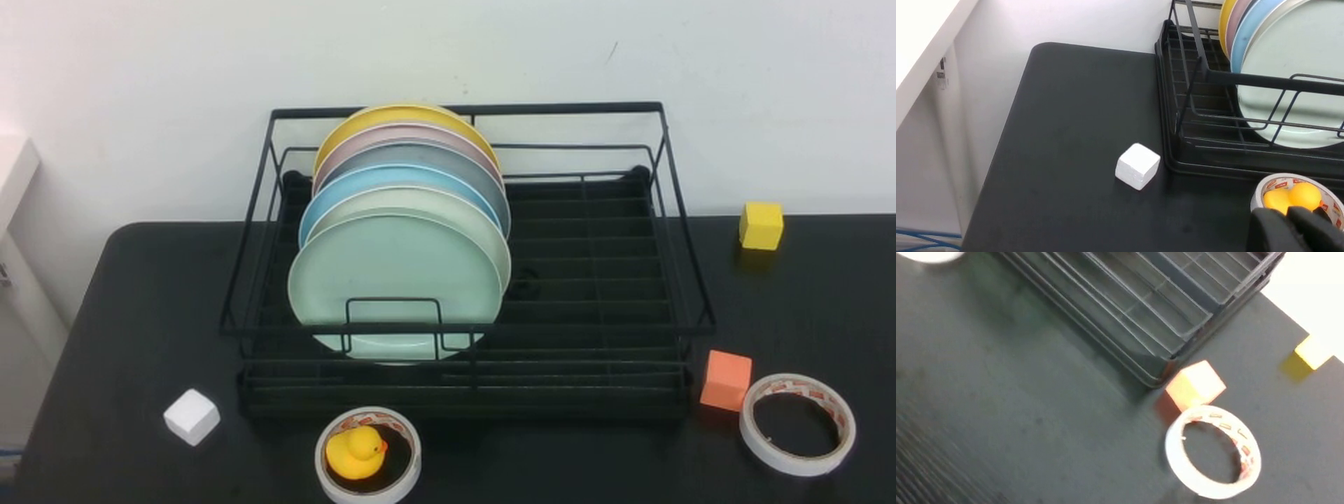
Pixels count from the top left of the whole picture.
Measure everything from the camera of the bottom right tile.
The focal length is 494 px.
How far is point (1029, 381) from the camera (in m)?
0.479
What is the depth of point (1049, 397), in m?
0.478
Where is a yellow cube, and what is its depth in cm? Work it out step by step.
Position in the image: (1311, 352)
Opposite edges: (1303, 341), (1324, 363)
Size in the image = √((1324 − 1303)² + (363 − 341)²) = 30 px
Actual size ≈ 3.7 cm
Distance = focal length × actual size ÷ size in the image = 494 × 3.7 ÷ 30 = 60.9 cm
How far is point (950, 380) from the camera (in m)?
0.452
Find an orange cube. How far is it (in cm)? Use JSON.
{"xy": [1193, 386], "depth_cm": 50.0}
